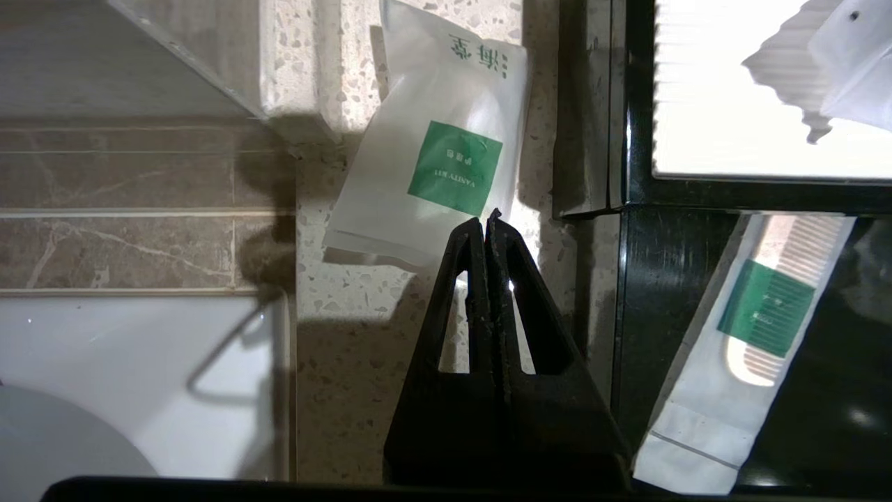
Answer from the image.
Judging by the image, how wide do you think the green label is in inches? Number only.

1.1

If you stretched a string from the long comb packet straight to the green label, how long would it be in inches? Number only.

5.0

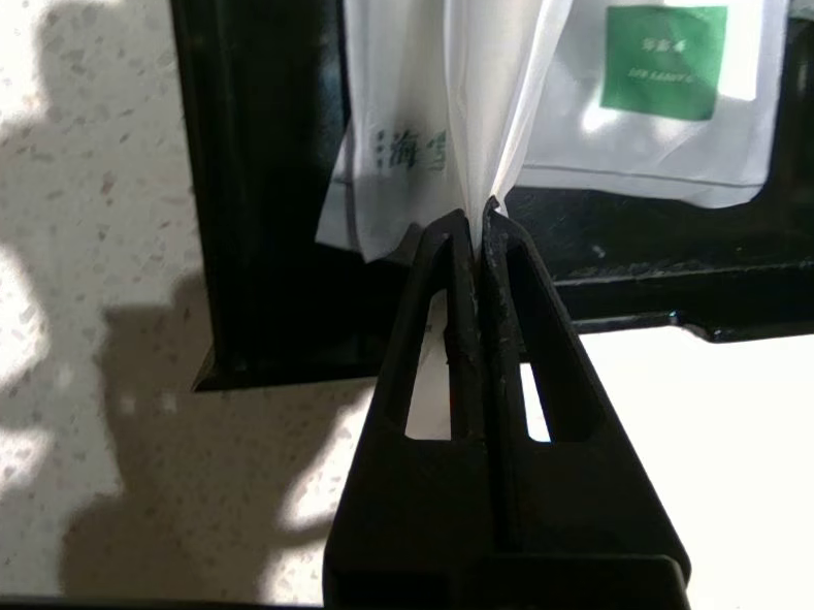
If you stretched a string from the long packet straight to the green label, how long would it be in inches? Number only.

2.3

